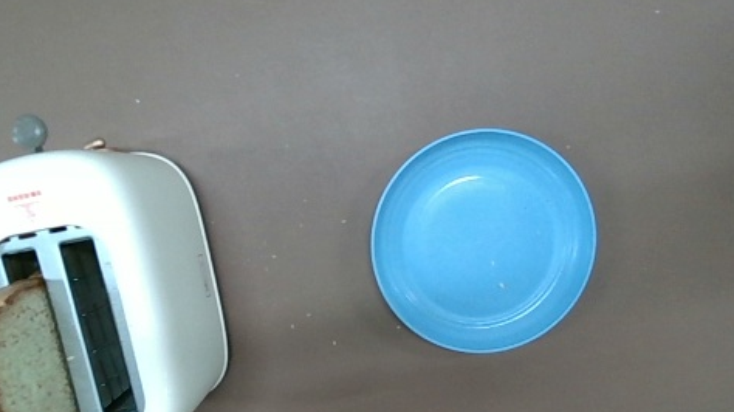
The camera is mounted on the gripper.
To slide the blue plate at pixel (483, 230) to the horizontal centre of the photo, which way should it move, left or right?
Left
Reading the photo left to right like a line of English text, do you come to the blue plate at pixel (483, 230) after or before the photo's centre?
After
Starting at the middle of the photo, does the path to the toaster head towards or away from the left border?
Towards
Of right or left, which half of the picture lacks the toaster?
Right
